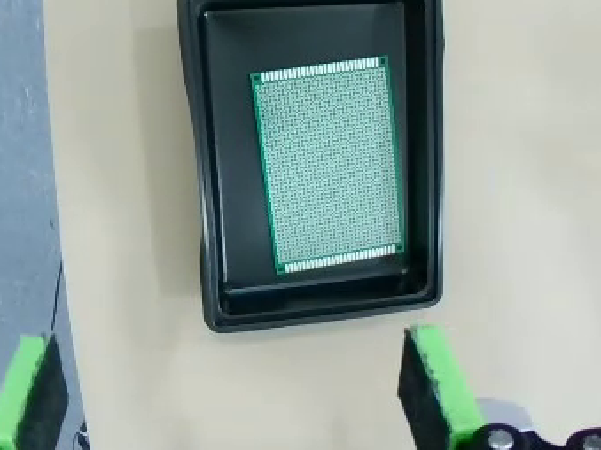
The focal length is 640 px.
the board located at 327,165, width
about 3.1 inches
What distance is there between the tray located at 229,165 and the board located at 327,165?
about 2.2 inches
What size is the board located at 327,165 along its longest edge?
about 4.6 inches
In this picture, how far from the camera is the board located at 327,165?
about 14.2 inches
